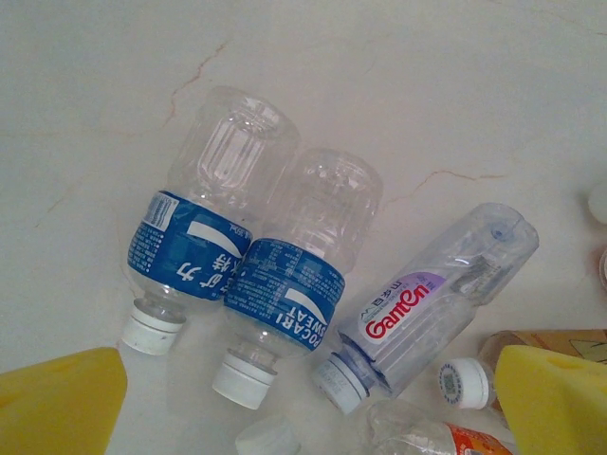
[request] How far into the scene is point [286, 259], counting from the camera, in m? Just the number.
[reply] 0.206
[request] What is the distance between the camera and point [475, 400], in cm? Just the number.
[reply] 22.3
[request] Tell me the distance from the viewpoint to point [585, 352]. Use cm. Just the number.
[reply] 22.9
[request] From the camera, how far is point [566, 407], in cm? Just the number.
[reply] 7.0
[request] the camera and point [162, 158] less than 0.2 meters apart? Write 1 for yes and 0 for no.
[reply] 0
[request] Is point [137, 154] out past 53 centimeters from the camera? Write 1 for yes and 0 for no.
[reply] 0
